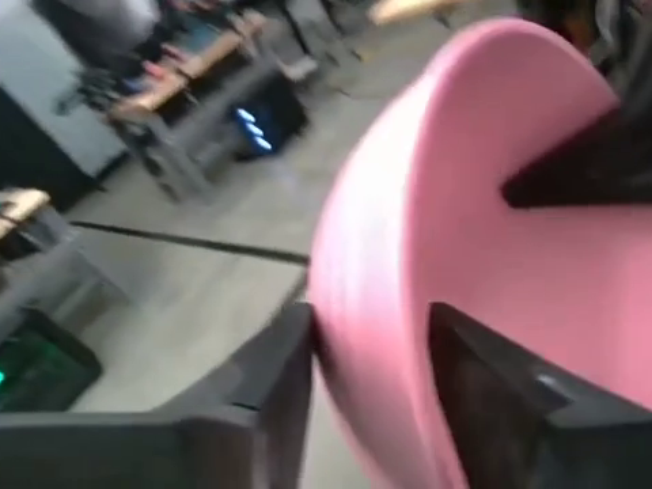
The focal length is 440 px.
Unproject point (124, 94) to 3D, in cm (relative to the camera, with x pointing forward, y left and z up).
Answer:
(251.6, 115.4, 85.9)

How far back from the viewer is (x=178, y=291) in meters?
2.231

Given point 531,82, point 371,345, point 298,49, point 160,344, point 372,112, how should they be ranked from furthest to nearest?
point 298,49 > point 372,112 > point 160,344 > point 531,82 > point 371,345

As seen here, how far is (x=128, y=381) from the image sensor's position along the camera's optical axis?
1.897 meters

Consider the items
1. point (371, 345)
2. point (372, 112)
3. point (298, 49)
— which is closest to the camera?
point (371, 345)

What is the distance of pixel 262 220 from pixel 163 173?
1.005 metres

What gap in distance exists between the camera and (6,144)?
3.119 m

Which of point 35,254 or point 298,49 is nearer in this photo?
point 35,254

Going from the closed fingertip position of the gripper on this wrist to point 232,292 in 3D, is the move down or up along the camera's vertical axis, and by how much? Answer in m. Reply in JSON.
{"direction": "down", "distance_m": 0.198}

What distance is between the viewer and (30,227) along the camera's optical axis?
2098 mm

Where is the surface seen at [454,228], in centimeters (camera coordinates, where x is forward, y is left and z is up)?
(15.0, -4.4, 0.5)

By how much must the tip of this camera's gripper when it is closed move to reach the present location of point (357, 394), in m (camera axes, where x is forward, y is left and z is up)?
(-0.025, 0.005, -0.009)

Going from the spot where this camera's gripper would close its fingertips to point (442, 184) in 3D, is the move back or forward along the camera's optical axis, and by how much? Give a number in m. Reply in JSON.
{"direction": "forward", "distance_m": 0.031}

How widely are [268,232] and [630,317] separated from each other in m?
2.104

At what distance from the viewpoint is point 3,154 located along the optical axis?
3.117m

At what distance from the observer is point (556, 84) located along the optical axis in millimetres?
130

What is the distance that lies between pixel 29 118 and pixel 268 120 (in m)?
1.837

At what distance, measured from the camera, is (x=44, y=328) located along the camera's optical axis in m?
1.914

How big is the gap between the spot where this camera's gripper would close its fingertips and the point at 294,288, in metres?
1.713

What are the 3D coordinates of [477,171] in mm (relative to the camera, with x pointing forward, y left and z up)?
(148, -51, 25)

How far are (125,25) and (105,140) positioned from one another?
122.1cm

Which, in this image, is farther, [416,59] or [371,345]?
[416,59]

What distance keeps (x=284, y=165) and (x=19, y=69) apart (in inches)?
81.87

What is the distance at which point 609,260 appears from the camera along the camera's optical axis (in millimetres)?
166

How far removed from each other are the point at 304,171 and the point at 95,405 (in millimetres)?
1551

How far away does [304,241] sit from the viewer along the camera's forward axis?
2022 millimetres

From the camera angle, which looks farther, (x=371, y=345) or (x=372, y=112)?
(x=372, y=112)
